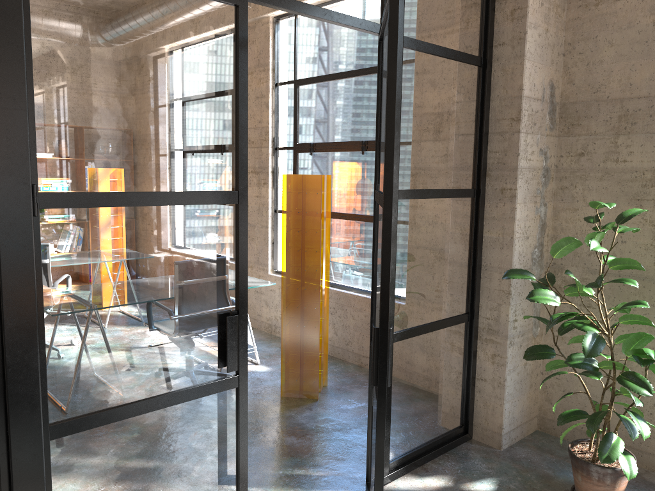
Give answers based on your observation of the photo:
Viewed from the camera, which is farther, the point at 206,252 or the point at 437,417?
the point at 437,417

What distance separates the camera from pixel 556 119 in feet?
11.4

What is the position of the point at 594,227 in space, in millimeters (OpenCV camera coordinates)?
(1377, -91, 2925)

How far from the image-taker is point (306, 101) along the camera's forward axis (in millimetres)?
5298

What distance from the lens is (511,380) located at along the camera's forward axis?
3.43 meters

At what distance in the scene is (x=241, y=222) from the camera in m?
2.26

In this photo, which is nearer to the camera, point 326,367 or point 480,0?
point 480,0

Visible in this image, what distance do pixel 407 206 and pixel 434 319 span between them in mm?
711

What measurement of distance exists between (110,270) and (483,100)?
2340mm

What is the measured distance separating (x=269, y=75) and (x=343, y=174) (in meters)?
1.37

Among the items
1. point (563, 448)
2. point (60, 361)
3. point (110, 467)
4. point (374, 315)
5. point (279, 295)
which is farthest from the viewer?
point (279, 295)

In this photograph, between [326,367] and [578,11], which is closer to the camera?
[578,11]

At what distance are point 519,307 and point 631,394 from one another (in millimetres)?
844

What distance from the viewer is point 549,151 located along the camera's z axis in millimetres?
3454

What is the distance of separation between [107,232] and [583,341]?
2.20 m

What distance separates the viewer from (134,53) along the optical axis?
1.91 m

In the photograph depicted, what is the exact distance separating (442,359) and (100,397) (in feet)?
6.60

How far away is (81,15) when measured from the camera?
179 cm

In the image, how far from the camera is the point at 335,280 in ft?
17.0

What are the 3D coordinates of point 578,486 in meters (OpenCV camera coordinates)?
(1.29, 1.23, 2.91)

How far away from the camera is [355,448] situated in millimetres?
3437

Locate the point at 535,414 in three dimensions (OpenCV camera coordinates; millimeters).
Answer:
(1351, 1101, 3691)

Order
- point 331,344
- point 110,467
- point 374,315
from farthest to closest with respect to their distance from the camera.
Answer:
point 331,344 → point 374,315 → point 110,467
